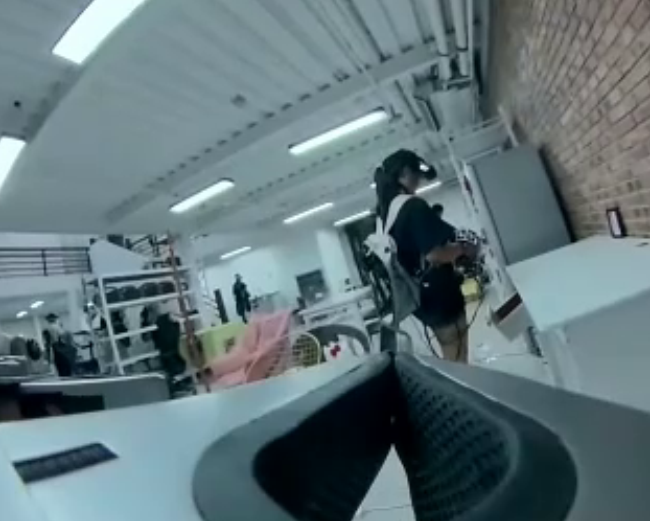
1. What is the distance between point (561,187) and point (630,82), measured point to point, in centimeters?
129 cm
2. What depth would a depth sensor at the camera report for point (571,24), in centimeters?
79 cm
3. How far off is point (210,122) from whoever took this picture, in centimeters?
318 cm
4. What is the range offset of point (439,17) behind point (421,302), in centimeters?
27 cm
